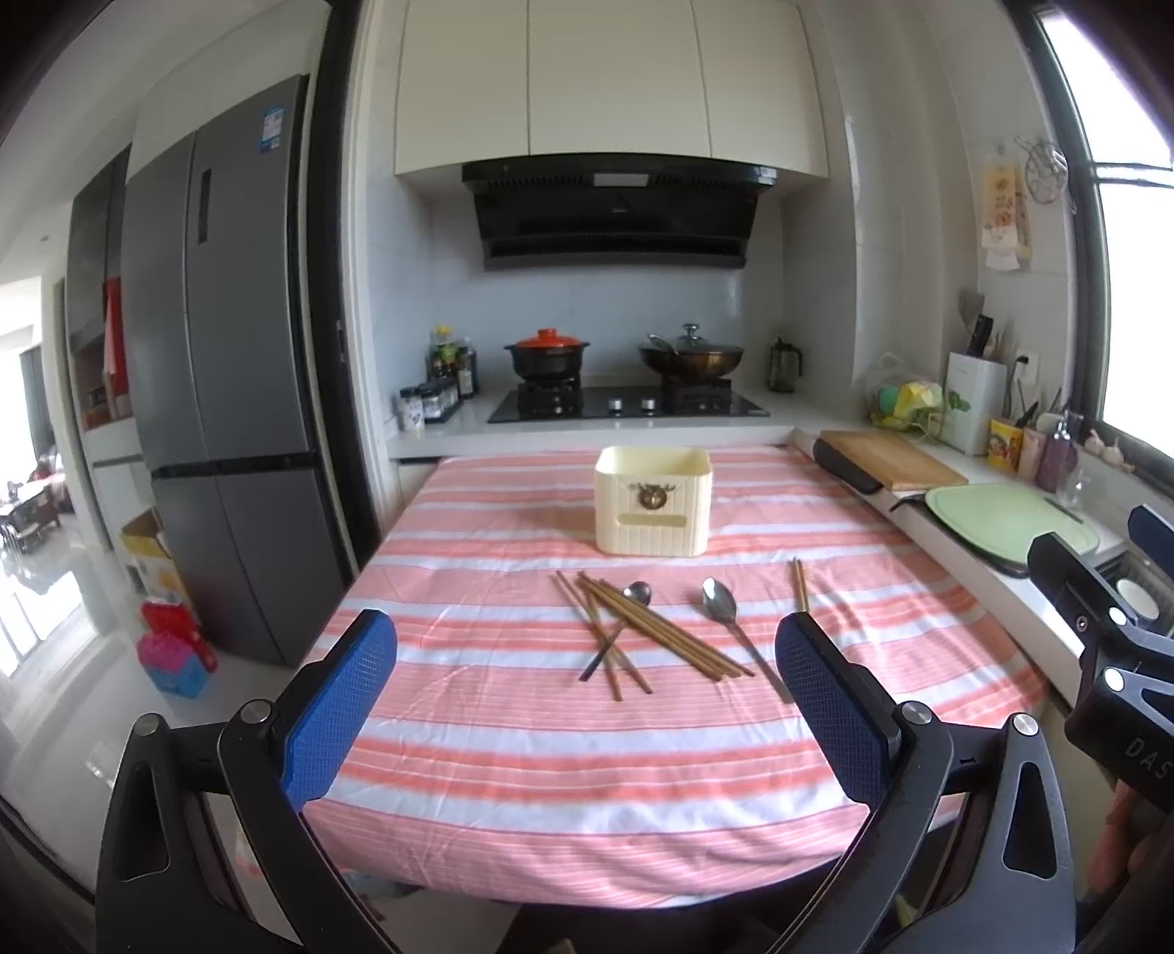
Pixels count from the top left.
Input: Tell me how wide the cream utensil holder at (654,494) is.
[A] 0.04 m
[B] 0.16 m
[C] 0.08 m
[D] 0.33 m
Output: B
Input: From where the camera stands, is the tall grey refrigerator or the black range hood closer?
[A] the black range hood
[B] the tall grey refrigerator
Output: B
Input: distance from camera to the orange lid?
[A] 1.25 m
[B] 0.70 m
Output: A
